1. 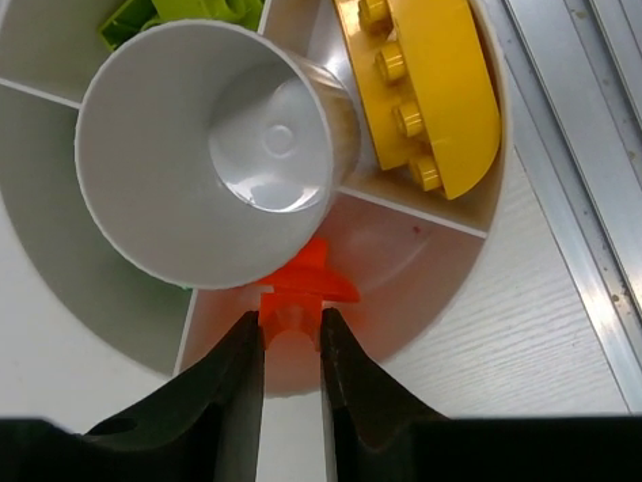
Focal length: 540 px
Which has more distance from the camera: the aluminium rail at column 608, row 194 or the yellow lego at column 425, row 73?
The aluminium rail
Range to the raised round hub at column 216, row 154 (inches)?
8.5 inches
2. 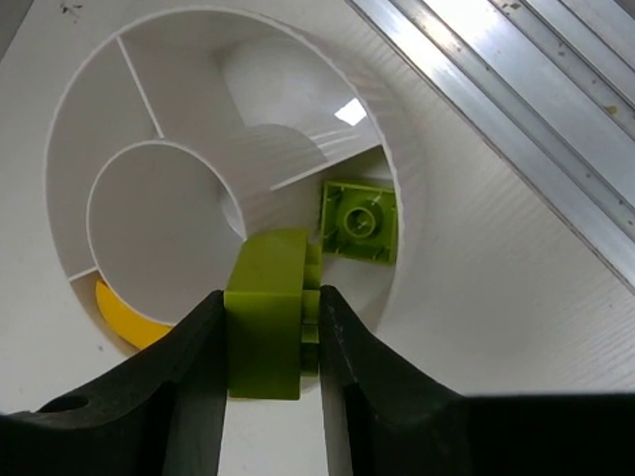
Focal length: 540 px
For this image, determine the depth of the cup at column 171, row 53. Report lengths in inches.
7.9 inches
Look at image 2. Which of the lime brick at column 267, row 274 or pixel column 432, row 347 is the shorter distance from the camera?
The lime brick at column 267, row 274
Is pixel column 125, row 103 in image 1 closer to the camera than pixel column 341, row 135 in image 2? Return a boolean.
True
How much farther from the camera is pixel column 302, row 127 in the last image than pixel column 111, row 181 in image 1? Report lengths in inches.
4.4 inches
